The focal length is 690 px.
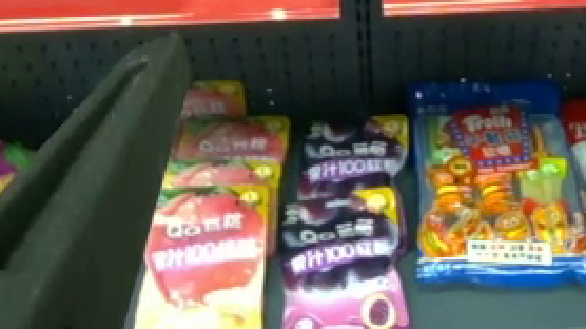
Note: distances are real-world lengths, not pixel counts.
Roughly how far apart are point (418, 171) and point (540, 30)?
8.04 inches

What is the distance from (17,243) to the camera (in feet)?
0.30

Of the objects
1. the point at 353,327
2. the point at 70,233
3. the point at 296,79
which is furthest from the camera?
the point at 296,79

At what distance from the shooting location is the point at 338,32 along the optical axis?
2.296 feet

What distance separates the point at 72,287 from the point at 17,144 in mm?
774

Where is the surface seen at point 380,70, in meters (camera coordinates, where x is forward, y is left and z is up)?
(0.737, -0.097, 0.101)

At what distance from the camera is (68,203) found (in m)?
0.09

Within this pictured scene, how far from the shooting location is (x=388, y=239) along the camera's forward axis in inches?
25.34

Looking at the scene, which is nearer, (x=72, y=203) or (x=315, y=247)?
(x=72, y=203)

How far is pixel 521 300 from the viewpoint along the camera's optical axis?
1.962 feet

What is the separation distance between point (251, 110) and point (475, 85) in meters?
0.25

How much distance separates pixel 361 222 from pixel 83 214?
0.58m

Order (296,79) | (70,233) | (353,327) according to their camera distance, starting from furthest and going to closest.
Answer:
(296,79) > (353,327) > (70,233)

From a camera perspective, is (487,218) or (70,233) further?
(487,218)

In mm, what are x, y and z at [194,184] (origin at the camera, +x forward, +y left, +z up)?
(692, 90, -19)

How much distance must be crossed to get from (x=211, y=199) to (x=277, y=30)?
0.18m

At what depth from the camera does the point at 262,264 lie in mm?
638

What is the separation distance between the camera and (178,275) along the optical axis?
0.64 m

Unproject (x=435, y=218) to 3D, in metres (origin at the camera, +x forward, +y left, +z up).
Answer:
(0.630, -0.134, -0.051)

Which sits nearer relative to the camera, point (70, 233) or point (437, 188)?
point (70, 233)

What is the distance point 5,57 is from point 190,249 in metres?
0.29

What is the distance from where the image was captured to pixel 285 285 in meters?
0.63

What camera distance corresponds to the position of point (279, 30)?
703 mm
